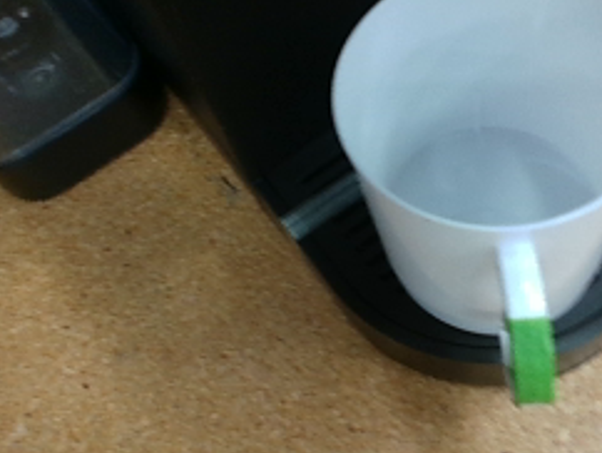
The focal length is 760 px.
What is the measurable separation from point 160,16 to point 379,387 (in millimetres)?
139

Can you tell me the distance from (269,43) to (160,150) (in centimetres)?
11.1

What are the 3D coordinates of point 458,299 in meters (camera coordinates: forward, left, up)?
(0.203, -0.042, -0.020)

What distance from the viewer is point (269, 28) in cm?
21.5

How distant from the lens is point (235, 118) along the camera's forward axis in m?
0.236

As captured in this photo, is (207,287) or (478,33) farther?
(207,287)

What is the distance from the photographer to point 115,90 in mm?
294

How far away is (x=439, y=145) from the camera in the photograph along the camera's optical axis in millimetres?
243

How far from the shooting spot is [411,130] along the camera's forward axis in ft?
0.757

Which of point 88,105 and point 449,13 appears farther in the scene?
point 88,105

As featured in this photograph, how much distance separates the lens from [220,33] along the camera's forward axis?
0.207 m

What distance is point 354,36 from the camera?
0.591ft

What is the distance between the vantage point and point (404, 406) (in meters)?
0.252

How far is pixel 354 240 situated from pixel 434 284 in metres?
0.054

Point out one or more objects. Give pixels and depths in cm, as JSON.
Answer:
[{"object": "cup", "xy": [501, 148], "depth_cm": 24.0}]

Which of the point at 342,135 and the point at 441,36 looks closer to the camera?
the point at 342,135

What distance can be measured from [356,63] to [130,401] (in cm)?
15.2

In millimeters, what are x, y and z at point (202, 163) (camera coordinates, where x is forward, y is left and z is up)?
(310, 40, 26)
